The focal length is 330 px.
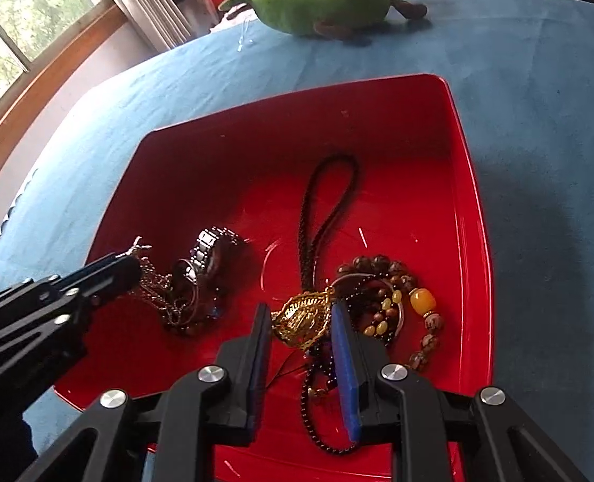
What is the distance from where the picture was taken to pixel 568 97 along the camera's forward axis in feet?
0.639

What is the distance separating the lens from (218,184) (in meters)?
0.284

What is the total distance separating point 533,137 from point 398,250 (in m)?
0.146

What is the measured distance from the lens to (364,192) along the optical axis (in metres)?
0.229

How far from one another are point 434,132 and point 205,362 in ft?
0.728

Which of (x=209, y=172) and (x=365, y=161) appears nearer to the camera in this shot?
(x=365, y=161)

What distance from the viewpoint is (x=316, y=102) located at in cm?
20.9

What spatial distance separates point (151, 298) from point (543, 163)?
1.015ft

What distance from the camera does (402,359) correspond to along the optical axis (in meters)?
0.165

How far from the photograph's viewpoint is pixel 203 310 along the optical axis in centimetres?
21.7

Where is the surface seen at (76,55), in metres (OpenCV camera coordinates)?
(-1.139, -0.936, 1.190)

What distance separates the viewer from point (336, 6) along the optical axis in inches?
11.83

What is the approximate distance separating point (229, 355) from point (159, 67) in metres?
0.637

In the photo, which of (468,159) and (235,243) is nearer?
(468,159)

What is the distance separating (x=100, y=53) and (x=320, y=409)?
6.306 feet

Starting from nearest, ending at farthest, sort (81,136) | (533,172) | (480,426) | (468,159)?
1. (480,426)
2. (468,159)
3. (533,172)
4. (81,136)

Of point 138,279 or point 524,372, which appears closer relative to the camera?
point 524,372

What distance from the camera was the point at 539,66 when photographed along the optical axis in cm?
22.0

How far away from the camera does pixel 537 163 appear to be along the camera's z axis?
185 mm

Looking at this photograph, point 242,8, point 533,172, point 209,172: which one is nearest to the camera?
point 533,172

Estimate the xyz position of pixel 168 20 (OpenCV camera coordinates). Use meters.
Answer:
(-0.782, -1.318, 1.525)

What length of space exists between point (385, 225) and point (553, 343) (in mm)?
133

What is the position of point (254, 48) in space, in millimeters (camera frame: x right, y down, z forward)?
(-61, -274, 406)
